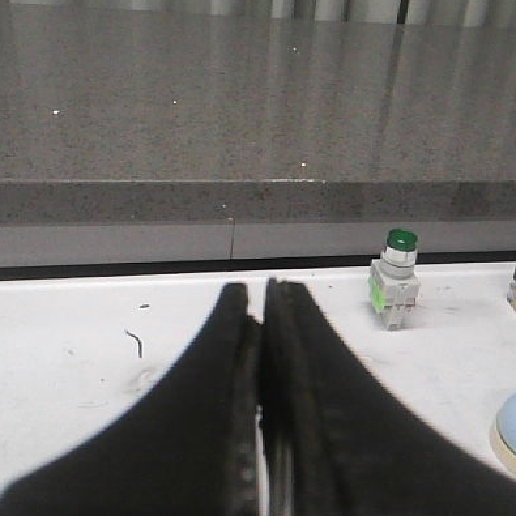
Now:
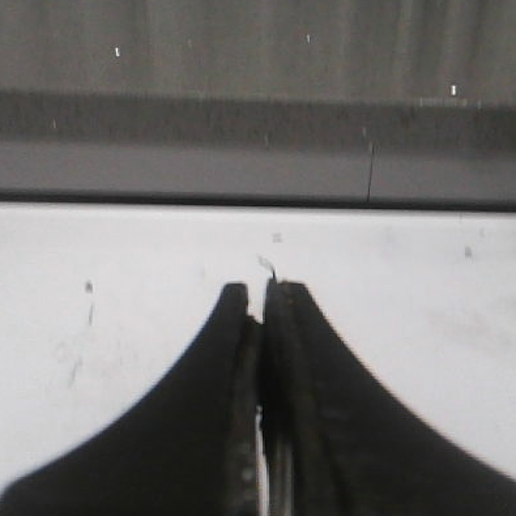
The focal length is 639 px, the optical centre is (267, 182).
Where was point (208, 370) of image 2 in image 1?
on the gripper
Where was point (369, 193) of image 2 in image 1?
[231, 255]
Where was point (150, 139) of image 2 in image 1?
[17, 221]
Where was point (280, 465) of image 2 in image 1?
on the gripper
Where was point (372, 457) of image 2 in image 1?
on the gripper
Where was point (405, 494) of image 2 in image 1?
on the gripper
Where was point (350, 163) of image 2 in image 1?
[213, 233]
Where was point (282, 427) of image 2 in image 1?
on the gripper
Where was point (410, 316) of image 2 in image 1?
hidden
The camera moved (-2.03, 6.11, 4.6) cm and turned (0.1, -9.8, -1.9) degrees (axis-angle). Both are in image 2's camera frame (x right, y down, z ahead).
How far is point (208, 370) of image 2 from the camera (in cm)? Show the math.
Same point in image 1: it moves with the camera, so can't triangulate
Estimated depth ~ 8.7 cm
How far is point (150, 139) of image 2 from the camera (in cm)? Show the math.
Same point in image 1: (17, 221)
Lens distortion: small
Corrected for the turn = (17, 221) rotated by (-0.1, 9.8, 1.9) degrees = (135, 214)
Parallax in y = 214 - 139 = 75 px
Pixels from centre = 214 - 182 = 32 px
Depth = (focal length * move down - pixels from centre * move ahead) / parallax = (639 * 6.11 - 32 * 4.6) / 75 = (3904.29 - 147.2) / 75 = 3757.09 / 75 = 50.1 cm
